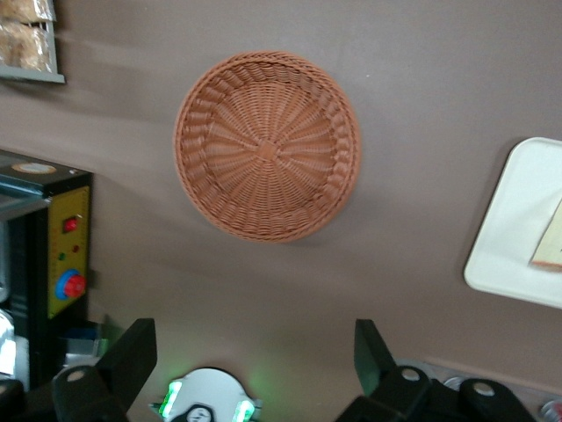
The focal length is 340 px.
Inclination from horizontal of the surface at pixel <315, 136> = 1 degree
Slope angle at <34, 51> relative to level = 11 degrees
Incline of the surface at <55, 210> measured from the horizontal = 89 degrees
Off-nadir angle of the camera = 18 degrees
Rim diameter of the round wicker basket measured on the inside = 27.4 cm
